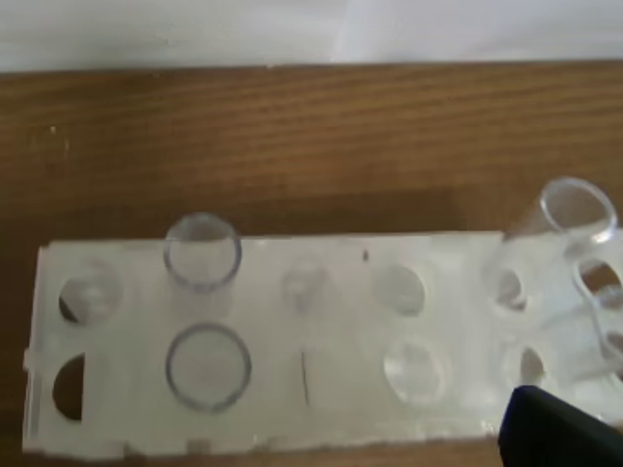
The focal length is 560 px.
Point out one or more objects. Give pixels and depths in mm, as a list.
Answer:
- rack [358, 341]: 159 mm

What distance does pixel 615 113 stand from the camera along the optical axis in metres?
0.33

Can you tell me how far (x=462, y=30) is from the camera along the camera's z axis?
30.8 cm

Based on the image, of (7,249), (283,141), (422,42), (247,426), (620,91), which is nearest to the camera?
(247,426)

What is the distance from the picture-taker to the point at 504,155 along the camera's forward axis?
30.8 centimetres

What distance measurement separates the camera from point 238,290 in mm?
156

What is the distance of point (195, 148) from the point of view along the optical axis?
275 millimetres

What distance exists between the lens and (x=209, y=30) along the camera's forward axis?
27.6 centimetres

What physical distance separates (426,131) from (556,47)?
9.6 cm

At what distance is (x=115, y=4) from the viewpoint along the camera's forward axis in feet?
0.83

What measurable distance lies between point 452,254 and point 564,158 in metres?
0.17

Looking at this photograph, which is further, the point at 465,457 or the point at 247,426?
the point at 465,457

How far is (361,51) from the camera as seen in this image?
309 mm

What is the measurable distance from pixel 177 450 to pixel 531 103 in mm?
272

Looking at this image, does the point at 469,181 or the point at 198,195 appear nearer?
the point at 198,195

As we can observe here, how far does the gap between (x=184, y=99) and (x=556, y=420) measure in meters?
0.24

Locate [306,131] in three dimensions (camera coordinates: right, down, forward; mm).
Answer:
(-3, -53, 292)

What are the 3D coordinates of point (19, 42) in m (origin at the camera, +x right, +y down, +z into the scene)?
(-0.146, -0.096, 0.261)
